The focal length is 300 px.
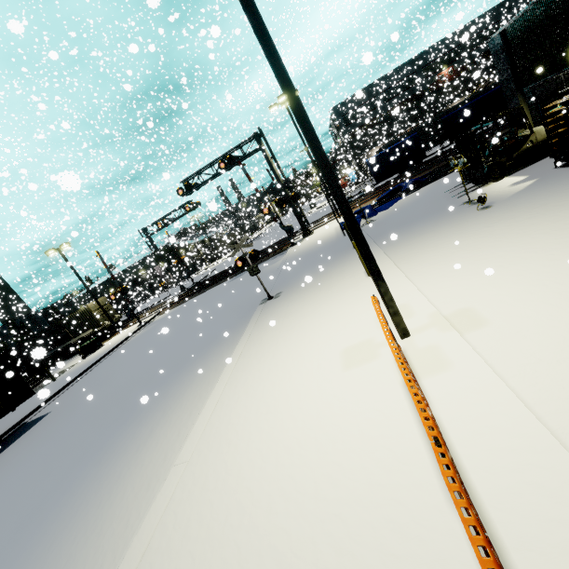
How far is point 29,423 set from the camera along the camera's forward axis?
15791 mm

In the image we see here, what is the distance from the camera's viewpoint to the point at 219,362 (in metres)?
9.66

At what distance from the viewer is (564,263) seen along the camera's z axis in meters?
5.14

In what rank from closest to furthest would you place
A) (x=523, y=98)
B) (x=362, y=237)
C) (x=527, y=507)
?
(x=527, y=507) → (x=362, y=237) → (x=523, y=98)

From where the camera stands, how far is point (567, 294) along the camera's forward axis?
445 cm

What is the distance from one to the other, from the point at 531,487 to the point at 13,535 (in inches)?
384

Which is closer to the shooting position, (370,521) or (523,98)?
(370,521)

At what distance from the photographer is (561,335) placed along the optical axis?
3.84m

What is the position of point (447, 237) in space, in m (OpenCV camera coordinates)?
(5.01, -1.46, 9.10)

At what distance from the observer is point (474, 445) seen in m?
3.01

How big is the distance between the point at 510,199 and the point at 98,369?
2366 cm

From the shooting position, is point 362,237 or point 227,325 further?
point 227,325

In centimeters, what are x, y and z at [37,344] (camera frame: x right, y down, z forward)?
(-2746, 663, 3354)

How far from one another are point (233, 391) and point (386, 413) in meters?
3.85

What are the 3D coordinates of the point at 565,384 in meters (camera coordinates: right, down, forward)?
(3.12, 1.10, 3.25)

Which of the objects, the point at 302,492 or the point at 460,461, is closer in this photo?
the point at 460,461

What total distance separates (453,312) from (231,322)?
31.8ft

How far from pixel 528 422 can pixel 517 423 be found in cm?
10

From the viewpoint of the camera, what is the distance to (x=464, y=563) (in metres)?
2.26

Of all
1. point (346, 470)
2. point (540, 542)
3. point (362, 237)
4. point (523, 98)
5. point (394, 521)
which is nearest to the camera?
point (540, 542)

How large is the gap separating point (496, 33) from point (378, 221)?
28.9 feet

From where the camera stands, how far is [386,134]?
57404mm

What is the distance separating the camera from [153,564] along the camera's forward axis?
3.71 meters
